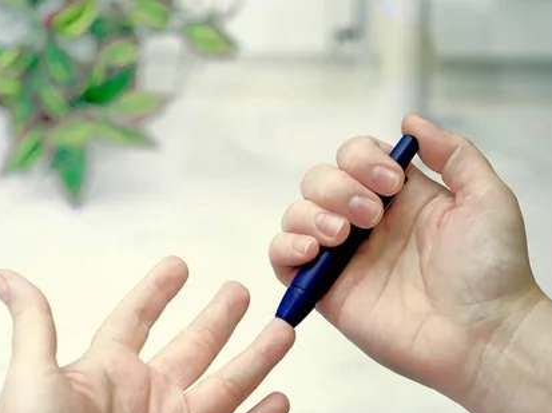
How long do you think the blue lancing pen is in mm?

97 millimetres

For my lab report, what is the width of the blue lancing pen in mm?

13 millimetres

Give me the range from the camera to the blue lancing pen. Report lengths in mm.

683 millimetres

